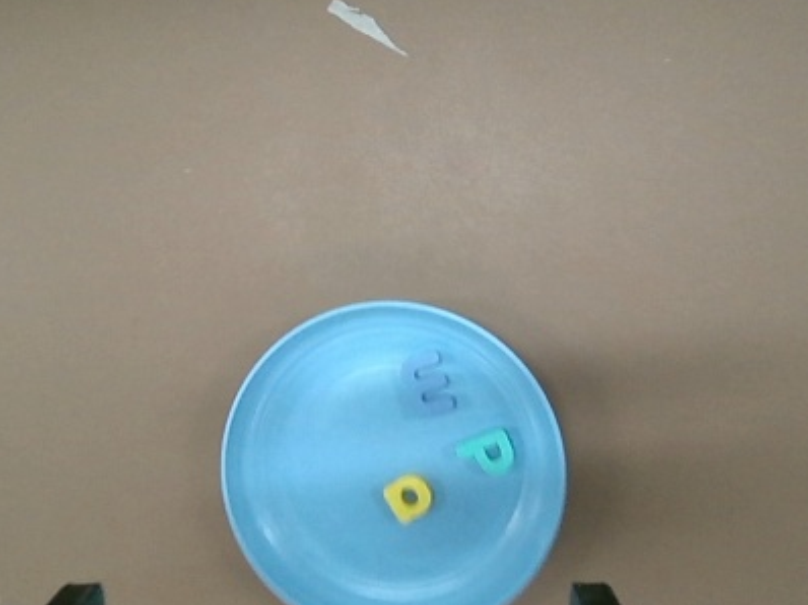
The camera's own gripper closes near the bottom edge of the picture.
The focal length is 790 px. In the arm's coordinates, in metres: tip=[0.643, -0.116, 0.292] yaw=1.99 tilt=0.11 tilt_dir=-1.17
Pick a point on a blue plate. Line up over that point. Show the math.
Blue plate: pixel (301, 518)
Going straight down, the gripper lands at: (427, 366)
Gap right in the image ≈ -0.077 m
Gap up in the image ≈ -0.092 m
Image right, in the arm's axes = (cos(yaw), sin(yaw)) = (cos(1.99), sin(1.99)) = (-0.407, 0.913)
Image up, in the arm's axes = (-sin(yaw), cos(yaw)) = (-0.913, -0.407)
Move = gap right * image right + gap up * image up = -0.077 * (-0.407, 0.913) + (-0.092) * (-0.913, -0.407) = (0.115, -0.033) m
Target = tip + move = (0.643, -0.116) + (0.115, -0.033) = (0.758, -0.149) m
Length of the move = sqrt(0.115^2 + (-0.033)^2) = 0.120 m
Lined up to begin with (within 0.02 m)? 0.120 >= 0.02, so no
